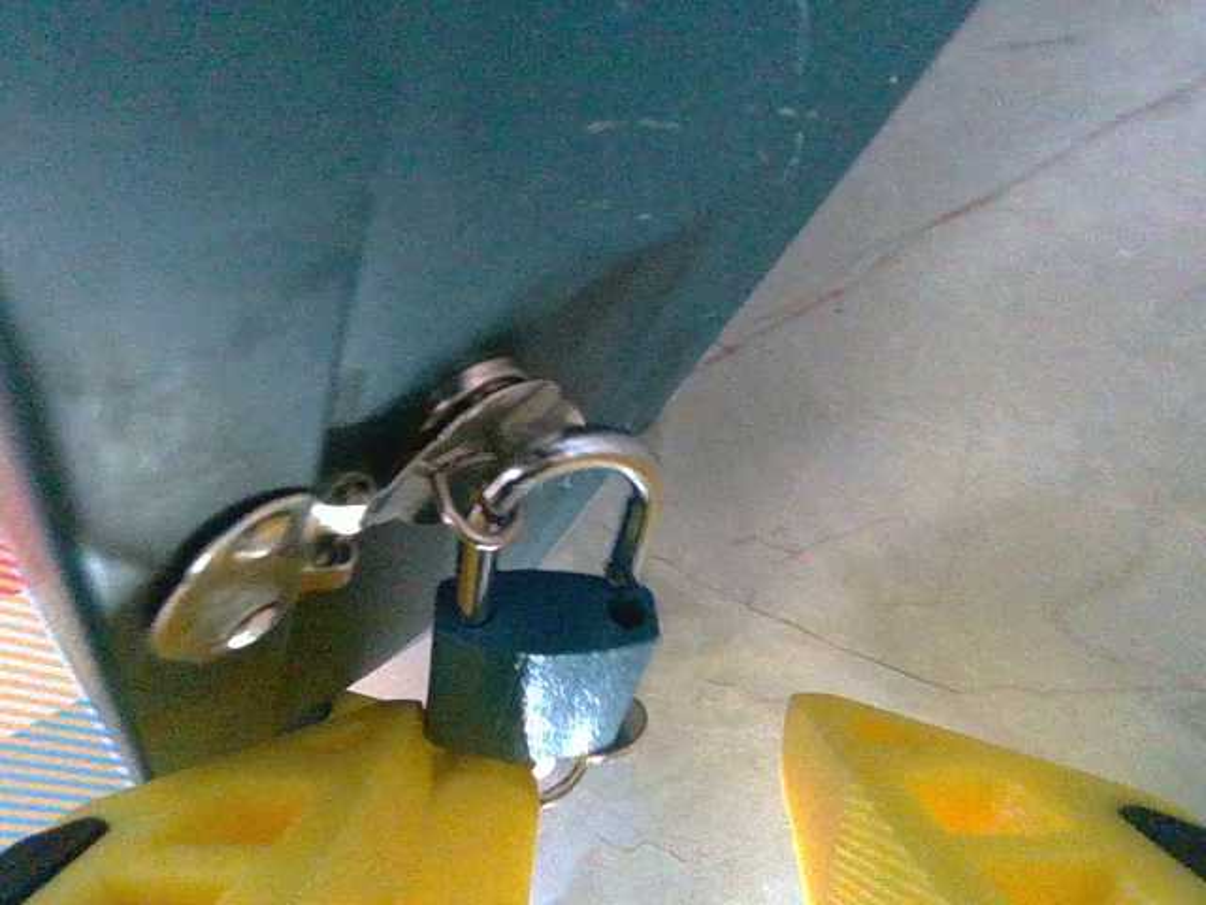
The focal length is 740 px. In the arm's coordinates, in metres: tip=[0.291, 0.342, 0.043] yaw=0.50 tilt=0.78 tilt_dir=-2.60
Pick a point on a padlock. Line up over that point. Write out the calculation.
Padlock: pixel (537, 651)
Where the gripper would land: (606, 734)
Offset right in the image ≈ 0.002 m
Offset up in the image ≈ 0.022 m
Image right, in the arm's axes = (cos(yaw), sin(yaw)) = (cos(0.50), sin(0.50)) = (0.878, 0.479)
Image up, in the arm's axes = (-sin(yaw), cos(yaw)) = (-0.479, 0.878)
Move = offset right × image right + offset up × image up = 0.002 × (0.878, 0.479) + 0.022 × (-0.479, 0.878) = (-0.009, 0.020) m
New position = tip + move = (0.291, 0.342) + (-0.009, 0.020) = (0.282, 0.362) m
Length of the move = √((-0.009)² + 0.020²) = 0.022 m
Lined up before the move (within 0.02 m)? 0.022 ≥ 0.02, so no
